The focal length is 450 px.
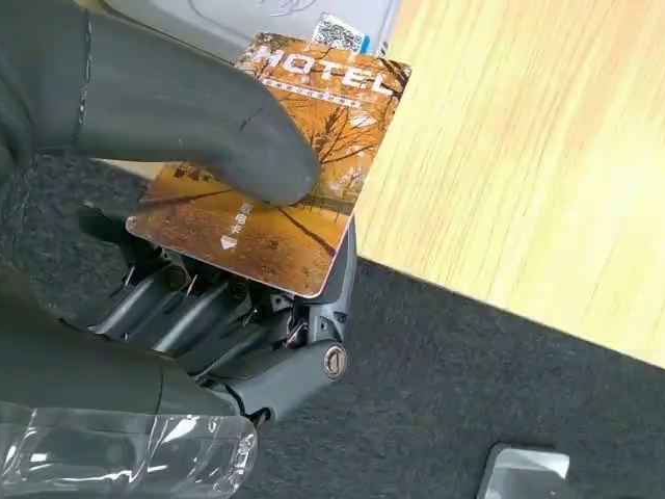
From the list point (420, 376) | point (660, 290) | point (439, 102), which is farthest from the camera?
point (420, 376)

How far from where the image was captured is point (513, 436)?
1.416m

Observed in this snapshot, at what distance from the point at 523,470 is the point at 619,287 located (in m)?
1.342

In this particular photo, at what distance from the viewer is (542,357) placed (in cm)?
142.1

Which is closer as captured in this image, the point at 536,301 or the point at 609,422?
the point at 536,301

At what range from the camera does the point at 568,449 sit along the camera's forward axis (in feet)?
4.982

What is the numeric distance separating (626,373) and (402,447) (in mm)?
880

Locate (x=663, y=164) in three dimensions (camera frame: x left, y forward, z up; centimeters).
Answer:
(-22.9, 32.4, 5.9)

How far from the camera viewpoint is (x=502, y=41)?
260mm

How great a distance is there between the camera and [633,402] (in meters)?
1.612

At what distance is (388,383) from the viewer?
1.196 m

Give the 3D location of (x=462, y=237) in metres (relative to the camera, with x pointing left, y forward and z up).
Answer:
(-0.076, 0.268, 0.007)

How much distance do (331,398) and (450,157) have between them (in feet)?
3.187

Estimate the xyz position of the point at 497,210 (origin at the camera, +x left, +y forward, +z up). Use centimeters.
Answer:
(-9.8, 27.5, 2.3)

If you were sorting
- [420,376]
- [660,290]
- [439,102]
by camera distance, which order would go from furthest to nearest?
[420,376] > [660,290] > [439,102]

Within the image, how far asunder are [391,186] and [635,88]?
190mm

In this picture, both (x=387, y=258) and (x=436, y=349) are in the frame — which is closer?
(x=387, y=258)

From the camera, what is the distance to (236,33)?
189 millimetres

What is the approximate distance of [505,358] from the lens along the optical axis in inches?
53.52

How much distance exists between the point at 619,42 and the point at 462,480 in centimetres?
136.2

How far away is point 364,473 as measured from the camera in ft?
3.971

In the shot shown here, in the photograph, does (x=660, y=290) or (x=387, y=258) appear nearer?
(x=387, y=258)

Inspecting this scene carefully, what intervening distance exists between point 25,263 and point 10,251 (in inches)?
1.40
